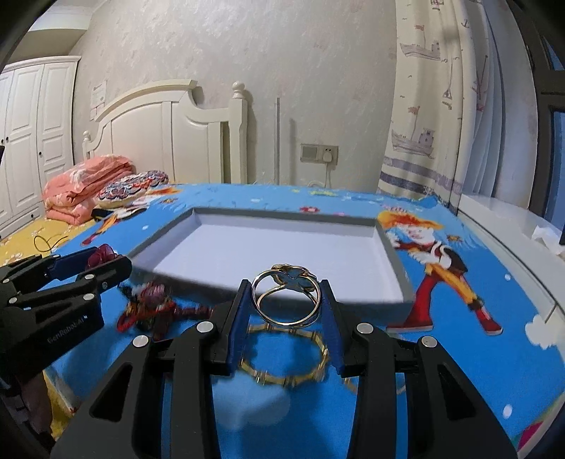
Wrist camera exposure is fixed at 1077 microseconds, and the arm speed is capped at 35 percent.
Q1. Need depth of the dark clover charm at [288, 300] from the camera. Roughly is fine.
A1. It's roughly 16 cm from the lens.

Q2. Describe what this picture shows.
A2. A black gripper holds a small ring-shaped item over a bed in a bedroom, with a shallow open container and some beaded jewellery lying on the covers.

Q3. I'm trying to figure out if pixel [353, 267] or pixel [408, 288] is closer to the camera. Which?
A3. Should be pixel [408, 288].

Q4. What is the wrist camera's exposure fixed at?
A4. The exposure is fixed at 1077 microseconds.

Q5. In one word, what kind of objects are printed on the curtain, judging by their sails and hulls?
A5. Ships

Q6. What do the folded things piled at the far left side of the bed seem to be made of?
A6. They seem to be made of soft fabric.

